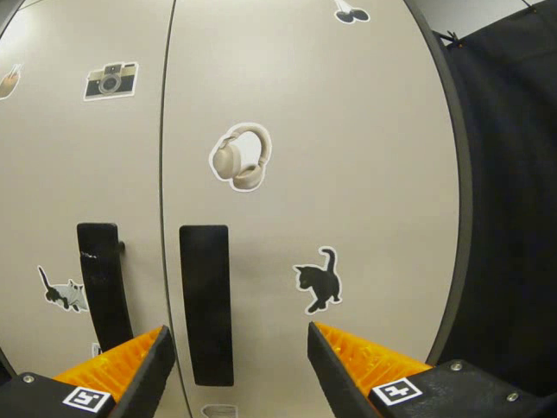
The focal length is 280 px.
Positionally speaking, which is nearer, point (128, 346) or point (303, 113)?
point (128, 346)

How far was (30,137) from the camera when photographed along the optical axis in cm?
20.8

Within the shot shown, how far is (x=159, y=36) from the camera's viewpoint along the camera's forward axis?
0.777 feet

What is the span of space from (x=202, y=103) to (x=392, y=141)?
0.713 ft

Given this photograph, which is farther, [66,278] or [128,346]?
[66,278]

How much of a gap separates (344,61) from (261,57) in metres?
0.10

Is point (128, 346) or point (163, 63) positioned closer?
point (128, 346)

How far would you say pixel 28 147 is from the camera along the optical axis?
8.21 inches

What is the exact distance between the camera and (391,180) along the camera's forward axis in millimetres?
296

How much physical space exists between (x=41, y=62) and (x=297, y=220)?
1.283ft

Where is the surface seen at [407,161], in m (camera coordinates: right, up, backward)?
(0.157, 0.062, -0.303)

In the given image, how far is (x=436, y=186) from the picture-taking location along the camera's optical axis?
1.039 ft

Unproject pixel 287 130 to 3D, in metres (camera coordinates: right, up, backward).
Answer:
(0.010, 0.089, -0.269)

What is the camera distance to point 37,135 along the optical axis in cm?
21.1

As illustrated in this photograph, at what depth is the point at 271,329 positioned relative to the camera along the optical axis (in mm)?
272

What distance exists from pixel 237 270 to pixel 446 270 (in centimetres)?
28.6

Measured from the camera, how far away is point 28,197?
21.2 centimetres

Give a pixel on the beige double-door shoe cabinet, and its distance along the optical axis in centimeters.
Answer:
(284, 99), 26.7 centimeters
